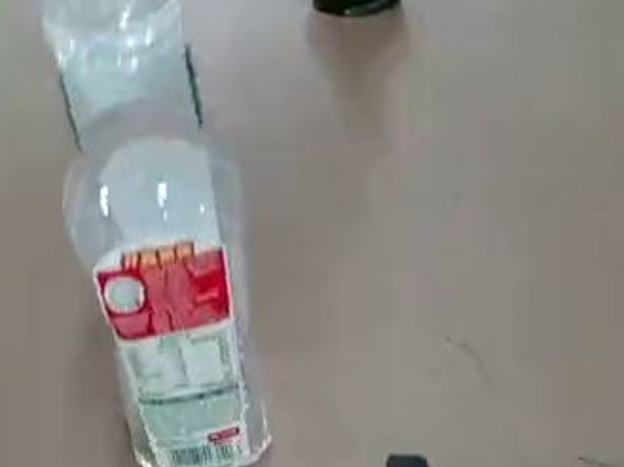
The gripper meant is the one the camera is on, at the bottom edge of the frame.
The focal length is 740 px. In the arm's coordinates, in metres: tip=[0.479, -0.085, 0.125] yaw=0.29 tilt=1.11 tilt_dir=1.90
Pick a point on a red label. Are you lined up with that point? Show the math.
Red label: at (165, 289)
Going straight down, the gripper lands: below the picture
Offset right in the picture ≈ -0.009 m
Offset up in the picture ≈ 0.081 m
Picture right, in the arm's axes = (cos(yaw), sin(yaw)) = (cos(0.29), sin(0.29)) = (0.958, 0.286)
Picture up, in the arm's axes = (-sin(yaw), cos(yaw)) = (-0.286, 0.958)
Move = offset right · picture right + offset up · picture up = -0.009 · (0.958, 0.286) + 0.081 · (-0.286, 0.958) = (-0.032, 0.075) m
Target = tip + move = (0.479, -0.085) + (-0.032, 0.075) = (0.447, -0.010) m
Distance to move = √((-0.032)² + 0.075²) = 0.082 m
Lined up (within 0.02 m)? 0.082 ≥ 0.02, so no
